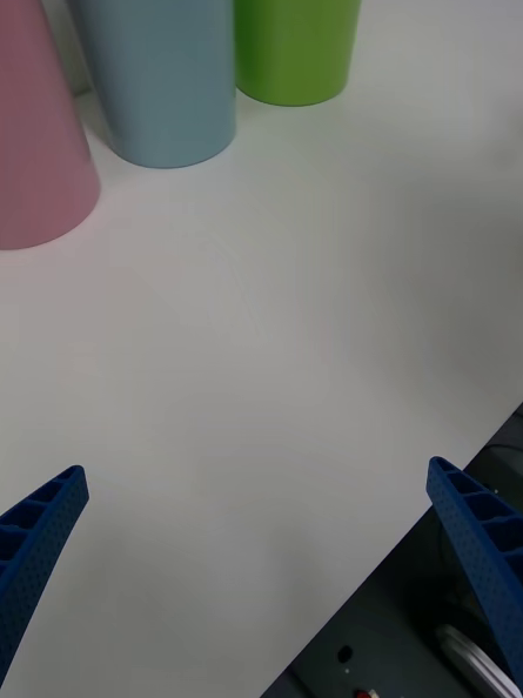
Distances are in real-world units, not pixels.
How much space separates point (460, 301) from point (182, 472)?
269 millimetres

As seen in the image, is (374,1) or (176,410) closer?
(176,410)

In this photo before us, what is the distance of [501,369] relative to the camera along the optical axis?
358 mm

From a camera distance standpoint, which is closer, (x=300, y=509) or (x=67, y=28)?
(x=300, y=509)

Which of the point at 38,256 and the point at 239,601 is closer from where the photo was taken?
the point at 239,601

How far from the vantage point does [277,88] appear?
1.785ft

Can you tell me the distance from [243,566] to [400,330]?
0.216 metres

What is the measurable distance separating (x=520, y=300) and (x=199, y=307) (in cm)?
27.6

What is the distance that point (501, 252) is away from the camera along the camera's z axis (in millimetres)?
426

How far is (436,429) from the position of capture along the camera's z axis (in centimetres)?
33.2

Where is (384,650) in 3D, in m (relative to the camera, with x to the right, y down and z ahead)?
(0.210, 0.512, 0.783)

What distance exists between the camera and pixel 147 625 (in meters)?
0.270

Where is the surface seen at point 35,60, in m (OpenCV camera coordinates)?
(-0.167, -0.214, 0.337)

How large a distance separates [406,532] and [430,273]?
228mm

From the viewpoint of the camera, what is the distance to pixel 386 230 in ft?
1.451

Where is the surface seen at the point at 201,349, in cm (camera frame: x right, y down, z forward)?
(-4.8, 0.0, 37.2)

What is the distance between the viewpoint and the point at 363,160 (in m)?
0.501

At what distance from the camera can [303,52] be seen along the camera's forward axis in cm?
50.6

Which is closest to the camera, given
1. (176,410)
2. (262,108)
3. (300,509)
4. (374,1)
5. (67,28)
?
(300,509)

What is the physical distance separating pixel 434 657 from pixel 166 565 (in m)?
0.718

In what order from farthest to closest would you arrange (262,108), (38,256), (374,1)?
(374,1) → (262,108) → (38,256)

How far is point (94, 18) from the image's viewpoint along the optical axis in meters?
0.375

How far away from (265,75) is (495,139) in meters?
0.275
